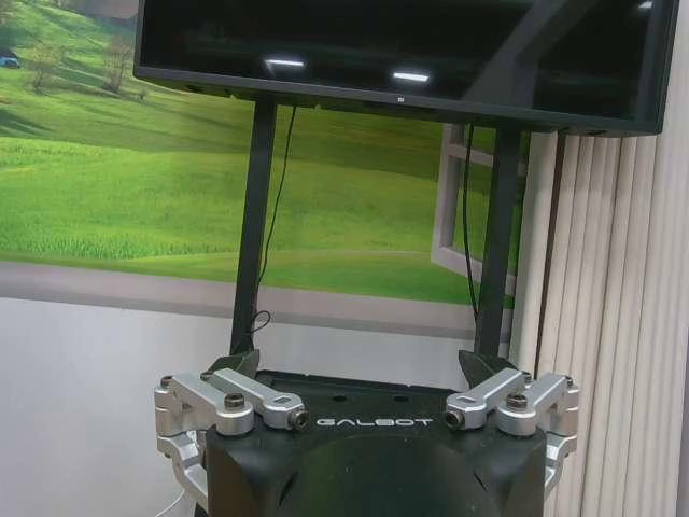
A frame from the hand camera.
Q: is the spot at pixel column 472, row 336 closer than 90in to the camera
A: Yes
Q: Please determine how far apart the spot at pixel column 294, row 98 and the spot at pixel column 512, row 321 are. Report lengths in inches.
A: 27.6in
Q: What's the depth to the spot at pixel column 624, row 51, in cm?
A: 76.4cm
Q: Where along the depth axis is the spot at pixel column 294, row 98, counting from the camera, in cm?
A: 79.0cm
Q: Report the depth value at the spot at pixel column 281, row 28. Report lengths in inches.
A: 29.7in
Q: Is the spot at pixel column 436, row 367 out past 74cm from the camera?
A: Yes
